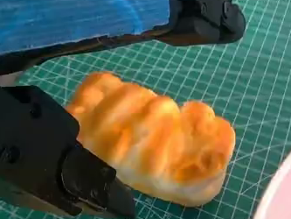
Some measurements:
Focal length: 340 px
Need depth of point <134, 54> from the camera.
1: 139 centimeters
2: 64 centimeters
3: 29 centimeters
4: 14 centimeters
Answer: 3
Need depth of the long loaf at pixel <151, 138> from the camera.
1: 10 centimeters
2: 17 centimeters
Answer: 2
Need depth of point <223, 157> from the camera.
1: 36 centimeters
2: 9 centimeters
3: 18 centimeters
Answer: 3
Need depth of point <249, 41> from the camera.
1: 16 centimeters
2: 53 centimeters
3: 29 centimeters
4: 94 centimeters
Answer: 3
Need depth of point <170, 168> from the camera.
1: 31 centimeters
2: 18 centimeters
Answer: 2
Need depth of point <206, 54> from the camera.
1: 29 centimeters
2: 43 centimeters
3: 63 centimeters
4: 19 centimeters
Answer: 1
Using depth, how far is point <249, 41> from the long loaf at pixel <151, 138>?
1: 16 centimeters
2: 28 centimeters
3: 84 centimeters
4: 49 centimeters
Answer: 1
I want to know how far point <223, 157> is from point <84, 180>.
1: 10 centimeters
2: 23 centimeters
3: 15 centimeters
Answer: 1
